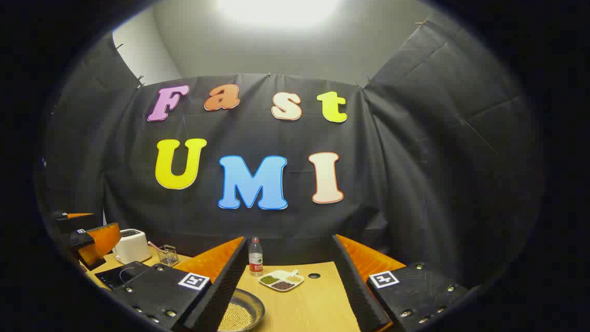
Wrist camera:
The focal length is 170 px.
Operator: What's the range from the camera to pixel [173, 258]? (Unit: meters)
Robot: I'd say 0.511 m.
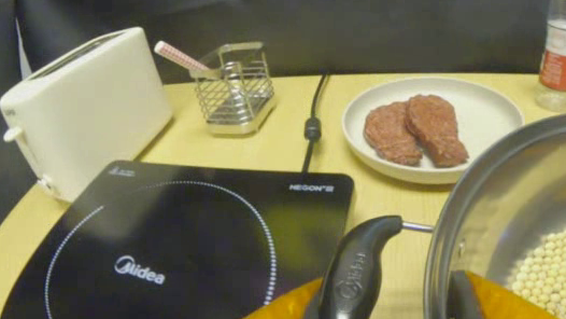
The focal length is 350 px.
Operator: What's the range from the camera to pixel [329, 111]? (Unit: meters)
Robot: I'd say 0.481 m.
